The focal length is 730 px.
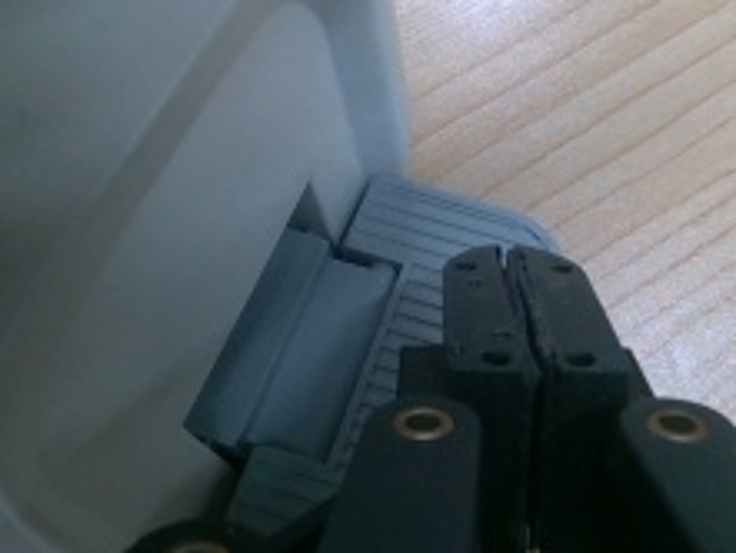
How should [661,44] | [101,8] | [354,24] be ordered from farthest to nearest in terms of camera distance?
[661,44], [354,24], [101,8]

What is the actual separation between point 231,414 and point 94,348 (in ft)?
0.090

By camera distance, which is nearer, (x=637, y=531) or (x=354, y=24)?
(x=637, y=531)

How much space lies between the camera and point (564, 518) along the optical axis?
0.254 feet

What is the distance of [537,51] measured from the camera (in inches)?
6.47

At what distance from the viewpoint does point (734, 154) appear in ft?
0.462

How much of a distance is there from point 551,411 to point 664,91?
10.5 centimetres

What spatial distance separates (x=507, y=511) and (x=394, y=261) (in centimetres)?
5.3

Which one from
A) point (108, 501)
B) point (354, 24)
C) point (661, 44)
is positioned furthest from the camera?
point (661, 44)

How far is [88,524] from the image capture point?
0.250 ft

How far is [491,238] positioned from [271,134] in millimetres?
41

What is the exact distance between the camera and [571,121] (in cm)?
15.2

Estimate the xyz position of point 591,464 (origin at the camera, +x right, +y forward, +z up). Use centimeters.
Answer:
(2.4, 7.5, -2.0)

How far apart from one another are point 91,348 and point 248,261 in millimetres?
28

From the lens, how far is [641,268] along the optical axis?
0.434 ft

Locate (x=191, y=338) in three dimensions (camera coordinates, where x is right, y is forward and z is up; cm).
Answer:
(-2.2, 9.3, -0.8)

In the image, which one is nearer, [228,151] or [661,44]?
[228,151]

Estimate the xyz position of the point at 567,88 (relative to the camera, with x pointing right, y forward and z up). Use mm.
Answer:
(45, 157, 42)

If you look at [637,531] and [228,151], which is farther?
[228,151]

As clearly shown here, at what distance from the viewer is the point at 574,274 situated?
0.307ft

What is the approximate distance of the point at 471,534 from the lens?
5.6 centimetres

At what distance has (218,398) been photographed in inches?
4.17

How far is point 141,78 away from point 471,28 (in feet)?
0.409
